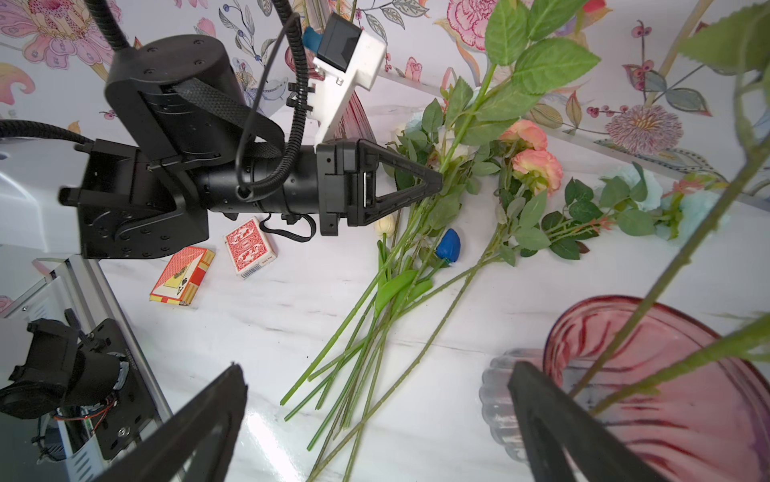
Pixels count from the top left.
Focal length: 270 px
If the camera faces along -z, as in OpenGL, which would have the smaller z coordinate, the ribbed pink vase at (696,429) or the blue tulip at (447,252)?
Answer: the blue tulip
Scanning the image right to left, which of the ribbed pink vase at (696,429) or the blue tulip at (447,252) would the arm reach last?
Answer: the blue tulip
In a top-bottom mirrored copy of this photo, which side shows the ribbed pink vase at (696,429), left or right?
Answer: right
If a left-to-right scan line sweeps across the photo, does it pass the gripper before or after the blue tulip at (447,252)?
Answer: before
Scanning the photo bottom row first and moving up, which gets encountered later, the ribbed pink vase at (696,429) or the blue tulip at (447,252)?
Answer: the blue tulip
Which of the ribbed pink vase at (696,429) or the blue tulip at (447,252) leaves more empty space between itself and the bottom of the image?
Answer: the blue tulip
